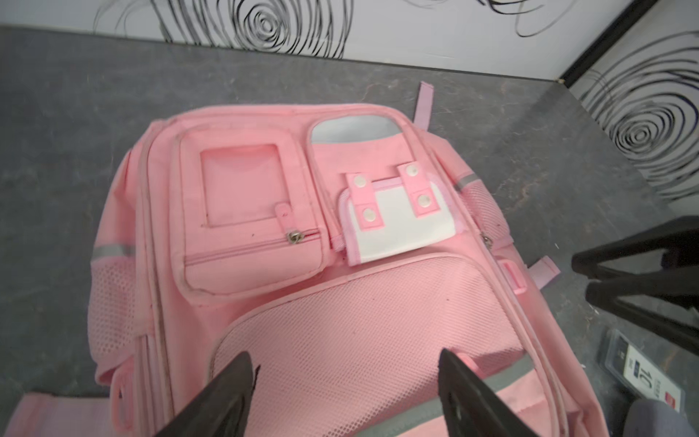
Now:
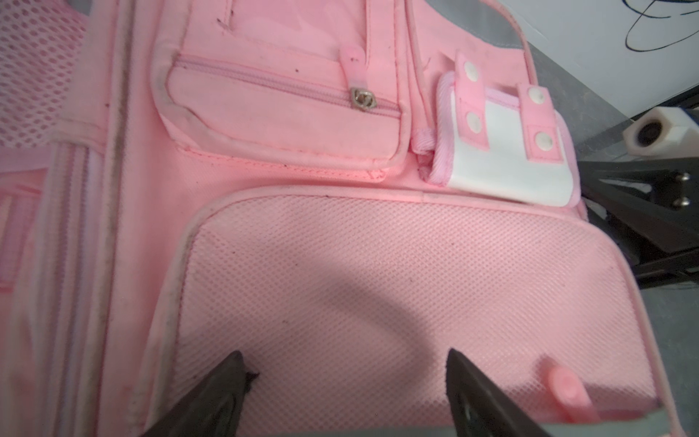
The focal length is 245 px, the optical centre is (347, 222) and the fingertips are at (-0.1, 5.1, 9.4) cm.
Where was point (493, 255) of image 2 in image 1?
[399, 297]
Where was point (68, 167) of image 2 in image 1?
[140, 349]
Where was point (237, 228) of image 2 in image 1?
[237, 342]
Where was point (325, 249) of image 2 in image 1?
[294, 334]
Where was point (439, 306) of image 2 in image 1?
[373, 343]
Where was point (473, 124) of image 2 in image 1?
[369, 216]
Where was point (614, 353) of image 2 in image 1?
[490, 331]
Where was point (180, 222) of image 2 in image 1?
[204, 353]
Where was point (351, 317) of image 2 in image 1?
[323, 371]
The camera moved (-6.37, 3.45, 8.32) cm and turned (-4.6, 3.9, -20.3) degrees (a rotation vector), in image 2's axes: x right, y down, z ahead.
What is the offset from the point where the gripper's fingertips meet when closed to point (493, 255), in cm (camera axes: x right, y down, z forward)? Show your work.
Same point in image 1: (399, 297)
Lens distortion: small
With the camera's turn undone = (399, 297) rotated by (4.6, -3.9, 20.3) degrees = (356, 286)
Disparity in x = 356 - 493 = -137 px
Pixels from centre = 356 - 347 = 9 px
Depth = (focal length × move right - pixels from centre × move ahead) / disparity = (245 × (-6.37) - 9 × 8.32) / (-137) = (-1560.65 - 74.88) / (-137) = -1635.53 / (-137) = 11.9 cm
Right of the camera = (x - centre x) × depth / focal length = (493 - 347) × 11.9 / 245 = 7.1 cm
Down from the camera = (y - centre y) × depth / focal length = (255 - 222) × 11.9 / 245 = 1.6 cm
From the fingertips = (right, down, depth) - fingertips = (7.1, 1.6, 11.9) - (-0.1, 5.1, 9.4) = (7.2, -3.5, 2.5) cm
Between the fingers? no
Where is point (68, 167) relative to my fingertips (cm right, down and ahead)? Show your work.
Same point in image 1: (140, 349)
Lens distortion: small, but non-square pixels can throw off triangulation
Depth ≈ 9.8 cm
Right of the camera = (x - centre x) × depth / focal length = (68 - 347) × 9.8 / 245 = -11.2 cm
Down from the camera = (y - centre y) × depth / focal length = (167 - 222) × 9.8 / 245 = -2.2 cm
From the fingertips = (right, down, depth) - fingertips = (-11.2, -2.2, 9.8) - (-0.1, 5.1, 9.4) = (-11.1, -7.3, 0.4) cm
Between the fingers? no
